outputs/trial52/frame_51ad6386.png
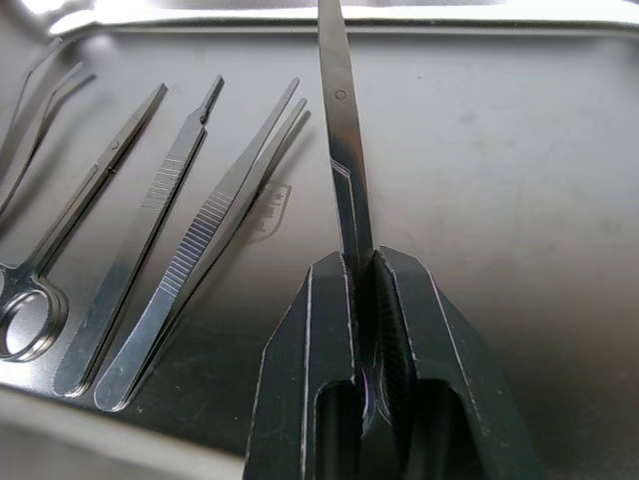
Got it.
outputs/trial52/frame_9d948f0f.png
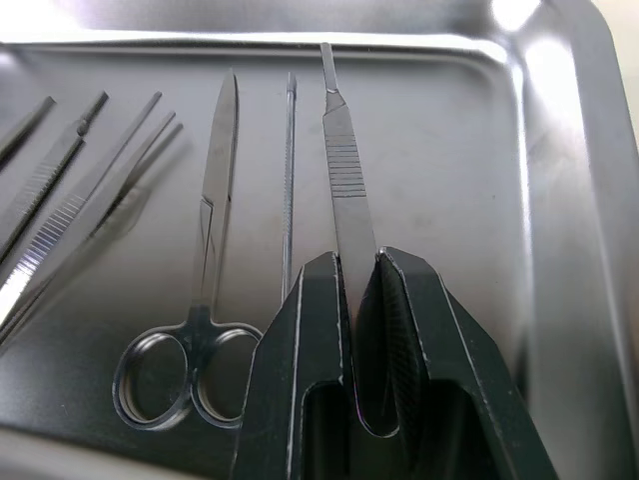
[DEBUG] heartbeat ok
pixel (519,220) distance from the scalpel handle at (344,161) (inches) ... 2.2
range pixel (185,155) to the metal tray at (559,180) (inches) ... 4.8
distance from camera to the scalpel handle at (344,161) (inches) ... 4.2
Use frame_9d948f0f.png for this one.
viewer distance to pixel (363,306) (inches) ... 3.3
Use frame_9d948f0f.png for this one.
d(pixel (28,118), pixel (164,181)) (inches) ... 3.4
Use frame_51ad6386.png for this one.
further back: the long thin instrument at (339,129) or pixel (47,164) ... pixel (47,164)
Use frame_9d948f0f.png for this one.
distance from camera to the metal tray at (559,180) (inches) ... 4.4
